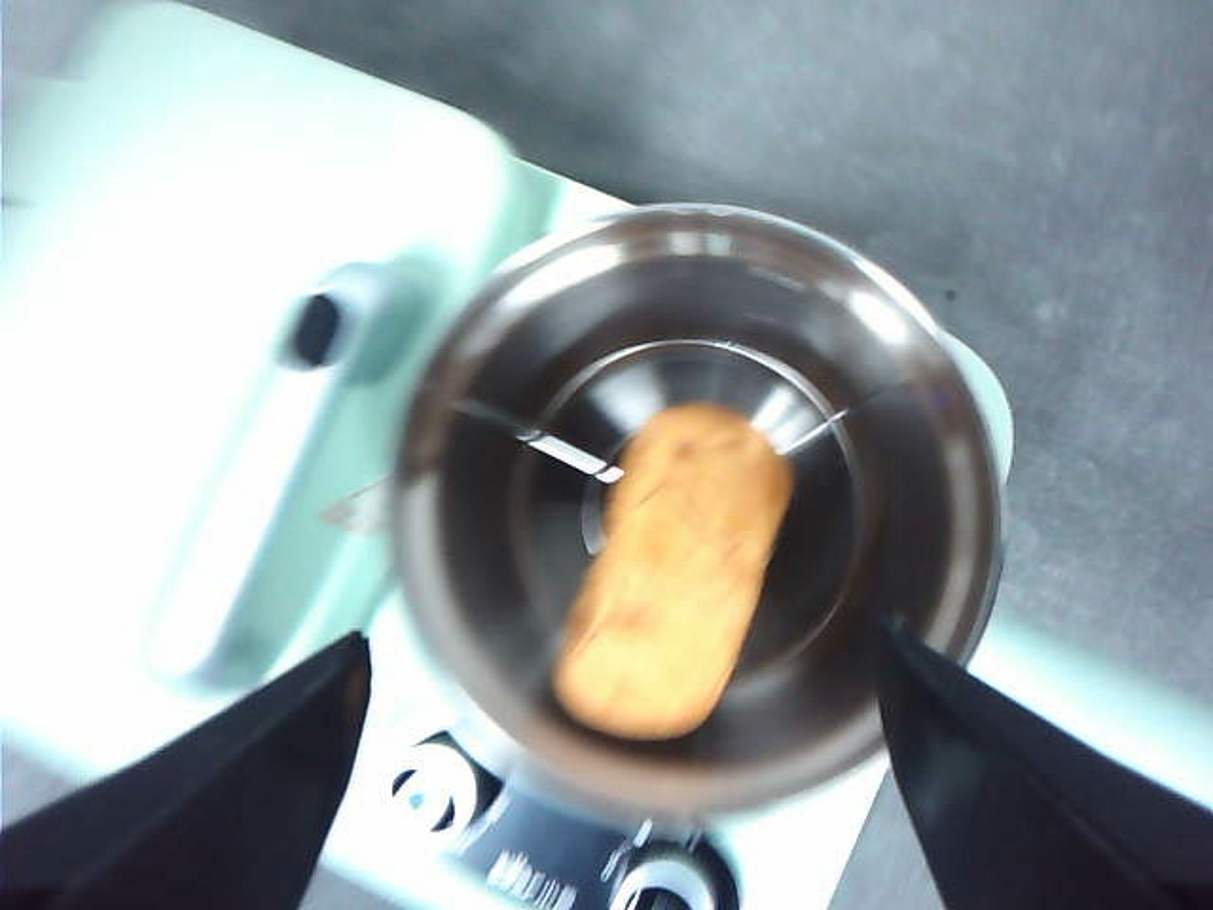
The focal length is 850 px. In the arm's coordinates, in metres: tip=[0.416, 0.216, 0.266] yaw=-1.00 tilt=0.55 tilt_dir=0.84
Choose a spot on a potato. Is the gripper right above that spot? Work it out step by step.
Potato: at (679, 571)
Going straight down, the gripper lands at: (680, 629)
Offset right in the image ≈ -0.001 m
Offset up in the image ≈ 0.014 m
Image right, in the arm's axes = (cos(yaw), sin(yaw)) = (cos(-1.00), sin(-1.00)) = (0.540, -0.841)
Image up, in the arm's axes = (-sin(yaw), cos(yaw)) = (0.841, 0.540)
Move = offset right × image right + offset up × image up = -0.001 × (0.540, -0.841) + 0.014 × (0.841, 0.540) = (0.011, 0.008) m
New position = tip + move = (0.416, 0.216) + (0.011, 0.008) = (0.427, 0.224) m
Distance to move = √(0.011² + 0.008²) = 0.014 m
Lined up (within 0.02 m)? 0.014 < 0.02, so yes
